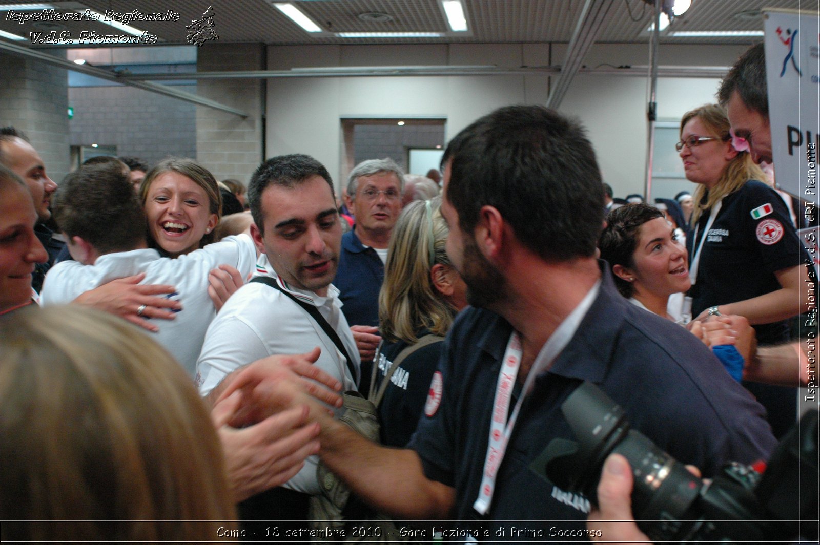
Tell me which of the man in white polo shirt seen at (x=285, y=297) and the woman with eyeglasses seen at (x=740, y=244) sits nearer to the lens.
The man in white polo shirt.
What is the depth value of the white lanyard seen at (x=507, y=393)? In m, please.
Roughly 1.05 m.
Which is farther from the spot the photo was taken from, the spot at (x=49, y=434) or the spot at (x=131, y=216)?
The spot at (x=131, y=216).
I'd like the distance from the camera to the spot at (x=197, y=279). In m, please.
Roughly 1.62 m.
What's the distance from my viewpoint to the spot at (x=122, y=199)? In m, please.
Roughly 1.57 m.
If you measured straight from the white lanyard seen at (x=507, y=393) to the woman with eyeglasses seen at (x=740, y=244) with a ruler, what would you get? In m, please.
Roughly 1.12 m.
